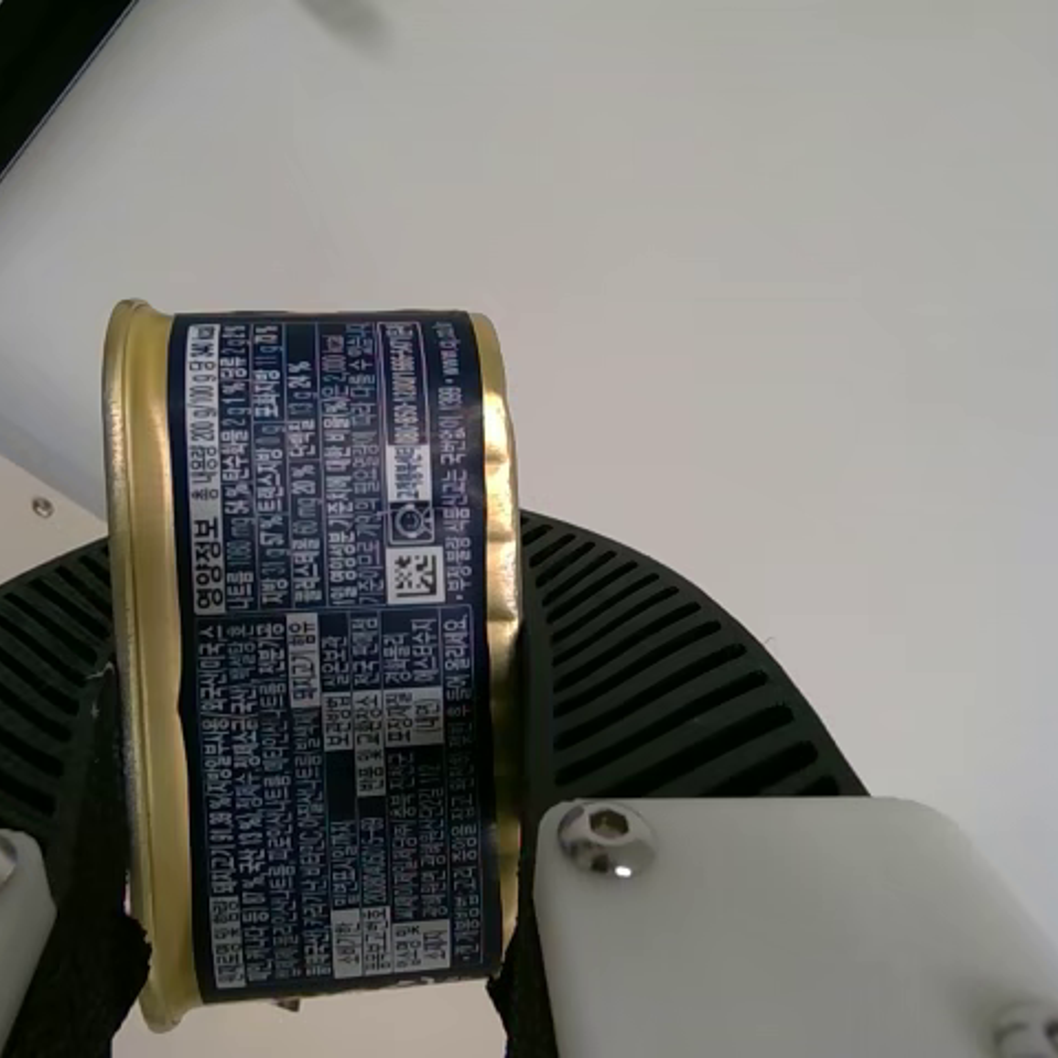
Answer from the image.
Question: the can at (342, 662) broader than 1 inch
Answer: yes

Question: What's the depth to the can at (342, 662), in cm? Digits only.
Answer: 10.1

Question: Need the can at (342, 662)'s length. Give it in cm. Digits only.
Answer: 8.2

